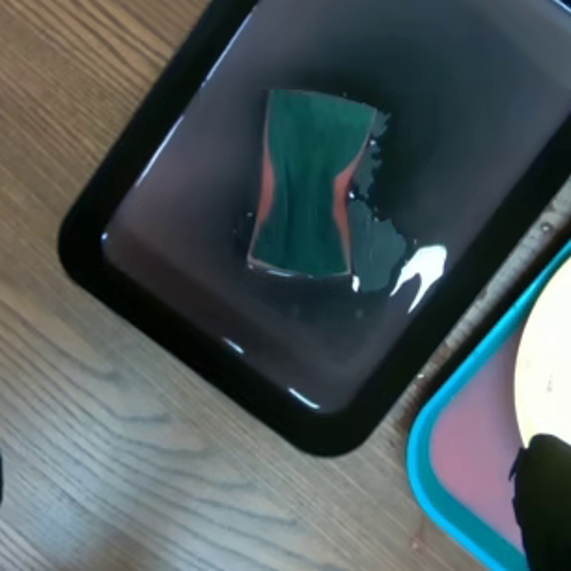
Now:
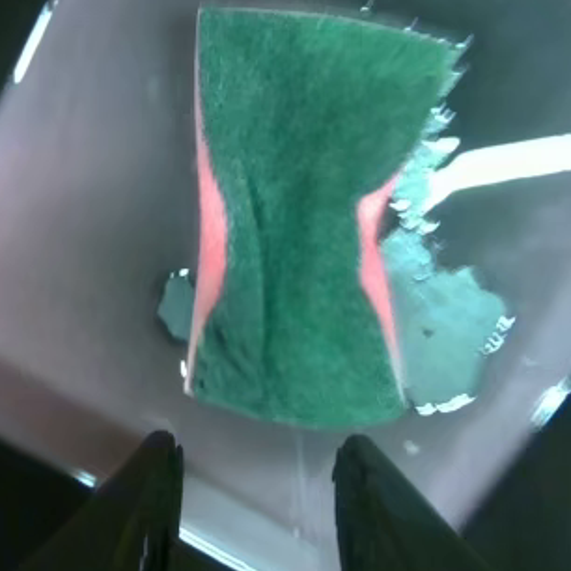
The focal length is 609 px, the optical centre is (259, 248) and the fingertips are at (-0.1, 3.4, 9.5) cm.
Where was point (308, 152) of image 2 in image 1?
[311, 152]
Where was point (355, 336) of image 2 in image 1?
[328, 236]
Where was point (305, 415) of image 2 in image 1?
[302, 270]
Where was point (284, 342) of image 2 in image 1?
[295, 236]
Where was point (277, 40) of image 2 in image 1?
[301, 103]
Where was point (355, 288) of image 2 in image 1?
[329, 214]
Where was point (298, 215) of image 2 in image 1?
[305, 180]
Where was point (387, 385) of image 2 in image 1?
[341, 260]
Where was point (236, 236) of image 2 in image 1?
[277, 187]
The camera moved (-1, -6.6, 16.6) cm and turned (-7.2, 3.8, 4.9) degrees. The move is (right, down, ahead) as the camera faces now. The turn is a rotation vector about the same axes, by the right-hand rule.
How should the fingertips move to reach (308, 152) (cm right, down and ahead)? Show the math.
Same point in image 1: (311, 152)
Lens distortion: small
Without the rotation = (311, 152) rotated by (7.2, -3.8, -4.9) degrees = (259, 70)
Shift in y = 70 − 152 = -82 px
Pixels from centre = 70 − 248 = -178 px
Depth = (focal length × move down − pixels from centre × move ahead) ÷ shift = (609 × (-6.6) − (-178) × 16.6) ÷ (-82) = (-4019.4 − (-2954.8)) ÷ (-82) = -1064.6 ÷ (-82) = 13.0 cm
Right of the camera = (x − centre x) × depth ÷ focal length = (308 − 259) × 13.0 ÷ 609 = 1.0 cm
Down from the camera = (y − centre y) × depth ÷ focal length = (152 − 248) × 13.0 ÷ 609 = -2.0 cm
From the fingertips = (right, down, depth) − fingertips = (1.0, -2.0, 13.0) − (-0.1, 3.4, 9.5) = (1.1, -5.4, 3.5) cm
Would the fingertips close on that exact spot? no
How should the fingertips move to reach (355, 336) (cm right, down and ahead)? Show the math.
Same point in image 1: (328, 236)
Lens distortion: small
Without the rotation = (328, 236) rotated by (7.2, -3.8, -4.9) degrees = (283, 155)
Shift in y = 155 − 336 = -181 px
Pixels from centre = 155 − 248 = -93 px
Depth = (focal length × move down − pixels from centre × move ahead) ÷ shift = (609 × (-6.6) − (-93) × 16.6) ÷ (-181) = (-4019.4 − (-1543.8)) ÷ (-181) = -2475.6 ÷ (-181) = 13.7 cm
Right of the camera = (x − centre x) × depth ÷ focal length = (355 − 259) × 13.7 ÷ 609 = 2.2 cm
Down from the camera = (y − centre y) × depth ÷ focal length = (336 − 248) × 13.7 ÷ 609 = 2.0 cm
From the fingertips = (right, down, depth) − fingertips = (2.2, 2.0, 13.7) − (-0.1, 3.4, 9.5) = (2.3, -1.4, 4.2) cm
Would the fingertips close on that exact spot? no
